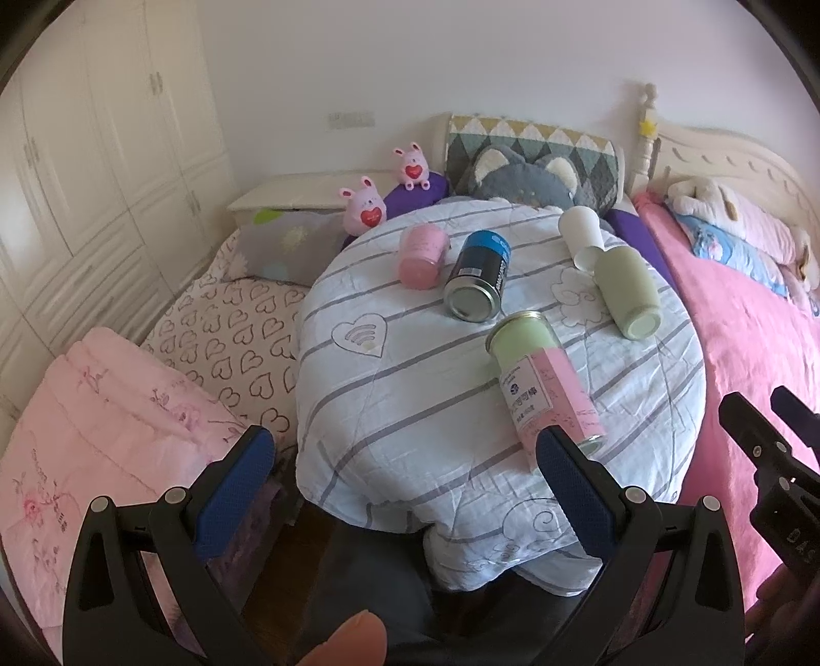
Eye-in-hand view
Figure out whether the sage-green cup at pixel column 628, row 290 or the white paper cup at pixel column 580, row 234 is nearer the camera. That's the sage-green cup.
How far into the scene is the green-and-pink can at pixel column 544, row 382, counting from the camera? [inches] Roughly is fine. 9in.
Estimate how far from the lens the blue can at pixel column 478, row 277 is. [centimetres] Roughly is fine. Somewhere near 31cm.
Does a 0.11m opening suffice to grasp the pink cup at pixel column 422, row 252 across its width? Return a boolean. true
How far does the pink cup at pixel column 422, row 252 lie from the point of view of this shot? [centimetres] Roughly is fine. 37cm or so.
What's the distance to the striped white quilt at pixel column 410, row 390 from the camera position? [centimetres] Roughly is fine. About 30cm from the camera.
